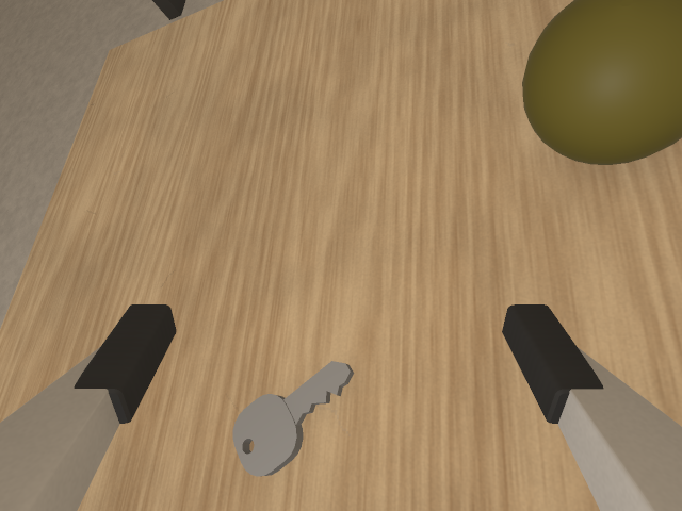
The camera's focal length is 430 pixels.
[request] Tell me whether the point at (45, 190) is closer to the camera than the ball at (607, 80).
[reply] nope
[request] whether the point at (355, 96) is farther from the viewer than the key at (283, 421)
[reply] yep
[request] Would you say the point at (217, 97) or the point at (306, 260) is farther from the camera? Tell me briefly.
[reply] The point at (217, 97) is the more distant one.
